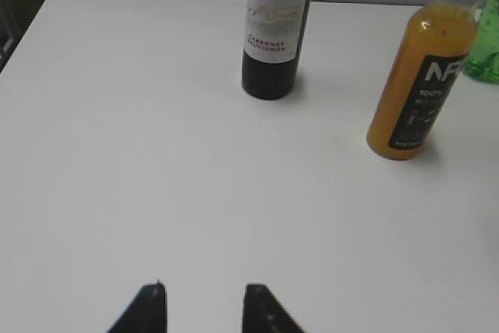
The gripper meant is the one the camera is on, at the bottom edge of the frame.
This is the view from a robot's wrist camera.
The gap between the jaw tips and the bottle at (440, 31) is about 33.9 cm.
